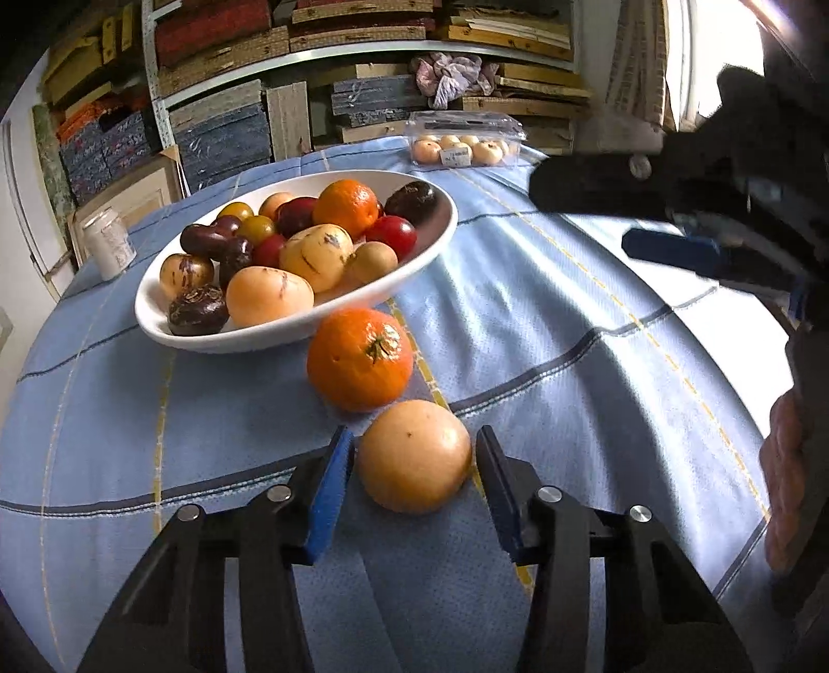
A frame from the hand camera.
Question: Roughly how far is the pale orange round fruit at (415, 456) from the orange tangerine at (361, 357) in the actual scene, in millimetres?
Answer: ~43mm

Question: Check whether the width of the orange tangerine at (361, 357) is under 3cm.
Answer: No.

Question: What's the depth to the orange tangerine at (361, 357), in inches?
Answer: Looks like 4.7in.

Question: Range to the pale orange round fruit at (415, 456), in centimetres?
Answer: 10.1cm or so.

